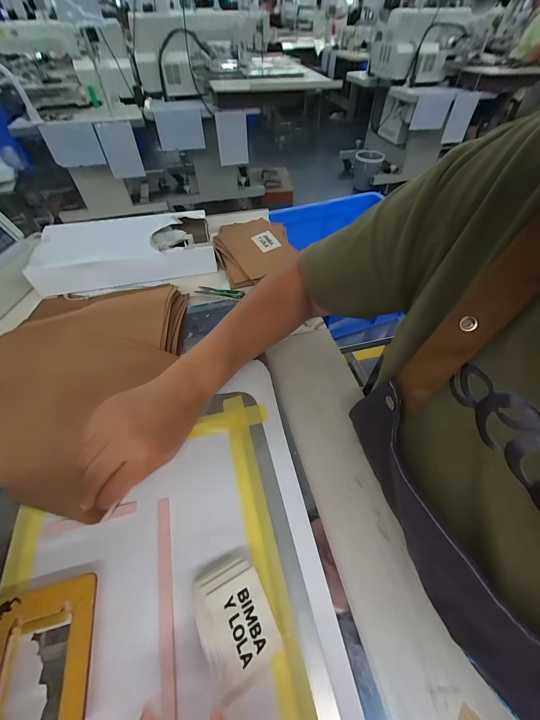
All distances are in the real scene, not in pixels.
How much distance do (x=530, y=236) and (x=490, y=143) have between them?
0.243 feet

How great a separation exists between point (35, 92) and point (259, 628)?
2953 mm

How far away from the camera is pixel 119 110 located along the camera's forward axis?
1886 mm

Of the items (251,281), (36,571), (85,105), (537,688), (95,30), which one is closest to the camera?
(537,688)

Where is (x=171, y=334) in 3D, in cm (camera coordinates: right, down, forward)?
(-14.0, -3.6, 39.3)

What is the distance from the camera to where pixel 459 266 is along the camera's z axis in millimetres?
193

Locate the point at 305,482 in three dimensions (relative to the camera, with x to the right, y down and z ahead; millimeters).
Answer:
(37, 128, 290)

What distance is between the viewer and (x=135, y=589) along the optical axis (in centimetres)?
23.3

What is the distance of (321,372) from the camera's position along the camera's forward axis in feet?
1.28

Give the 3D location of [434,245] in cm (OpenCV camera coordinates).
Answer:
(12.8, -8.9, 21.4)

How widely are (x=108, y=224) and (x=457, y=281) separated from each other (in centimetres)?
60.7

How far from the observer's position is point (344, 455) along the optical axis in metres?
0.32

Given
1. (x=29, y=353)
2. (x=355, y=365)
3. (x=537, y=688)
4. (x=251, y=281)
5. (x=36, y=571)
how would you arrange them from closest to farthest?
(x=537, y=688) → (x=36, y=571) → (x=29, y=353) → (x=251, y=281) → (x=355, y=365)

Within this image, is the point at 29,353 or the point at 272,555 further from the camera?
the point at 29,353

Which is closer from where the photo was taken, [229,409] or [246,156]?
[229,409]

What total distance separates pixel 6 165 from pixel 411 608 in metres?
2.71

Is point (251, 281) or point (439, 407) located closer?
point (439, 407)

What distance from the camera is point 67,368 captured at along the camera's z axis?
0.35m

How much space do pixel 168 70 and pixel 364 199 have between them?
77.80 inches

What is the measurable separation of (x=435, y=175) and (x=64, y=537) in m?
0.44

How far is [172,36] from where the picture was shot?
68.90 inches

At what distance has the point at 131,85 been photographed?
73.22 inches

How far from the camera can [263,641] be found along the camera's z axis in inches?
7.87
